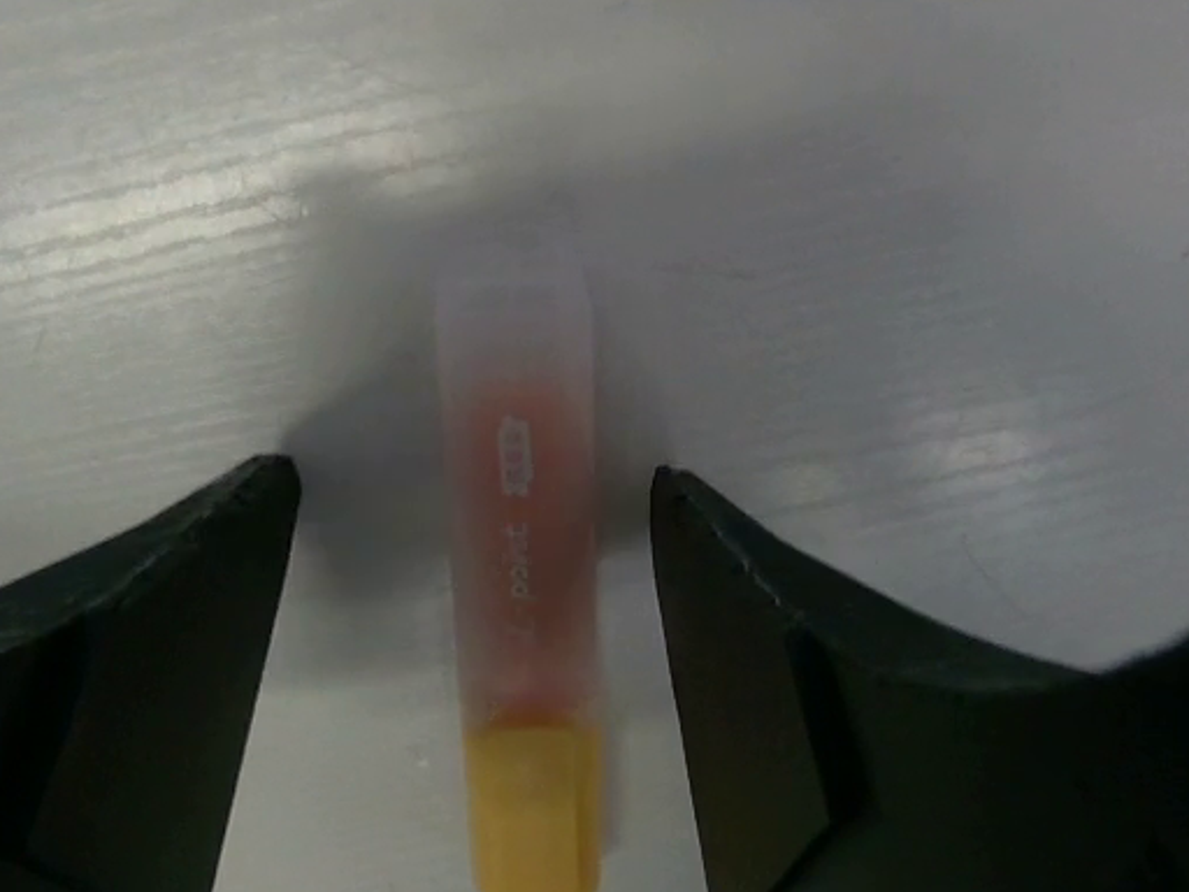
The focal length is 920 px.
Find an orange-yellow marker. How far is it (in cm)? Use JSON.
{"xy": [512, 314], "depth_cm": 14.6}
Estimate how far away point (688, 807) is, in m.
0.174
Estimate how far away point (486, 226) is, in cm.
14.2
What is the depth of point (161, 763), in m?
0.097
